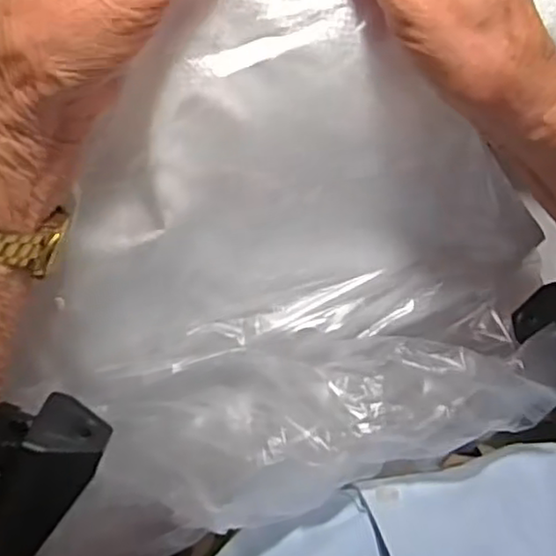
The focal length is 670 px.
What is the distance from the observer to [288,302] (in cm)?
32.8

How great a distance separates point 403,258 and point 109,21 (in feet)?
0.639

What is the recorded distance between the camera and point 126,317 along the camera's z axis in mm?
303

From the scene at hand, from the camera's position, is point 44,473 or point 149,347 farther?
point 149,347

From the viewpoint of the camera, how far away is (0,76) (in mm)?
198

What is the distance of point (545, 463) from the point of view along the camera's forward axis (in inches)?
11.94

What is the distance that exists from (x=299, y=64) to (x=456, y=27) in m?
0.064

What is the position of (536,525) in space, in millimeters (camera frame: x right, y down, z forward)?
(104, 98, 273)

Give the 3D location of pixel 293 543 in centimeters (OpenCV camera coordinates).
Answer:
(0.8, 10.9, 30.0)

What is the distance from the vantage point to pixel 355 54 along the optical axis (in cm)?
25.5

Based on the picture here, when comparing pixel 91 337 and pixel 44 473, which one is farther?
pixel 91 337

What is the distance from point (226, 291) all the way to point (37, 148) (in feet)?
0.392

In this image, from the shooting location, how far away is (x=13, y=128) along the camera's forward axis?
20.8 cm

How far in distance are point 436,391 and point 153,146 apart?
156 mm

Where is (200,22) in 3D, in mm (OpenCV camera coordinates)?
(-27, -90, 231)

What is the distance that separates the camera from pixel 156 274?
0.296 metres

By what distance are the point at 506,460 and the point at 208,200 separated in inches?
7.02

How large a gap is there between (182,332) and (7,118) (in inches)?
5.50

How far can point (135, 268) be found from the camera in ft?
0.947

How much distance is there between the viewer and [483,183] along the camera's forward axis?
319 mm
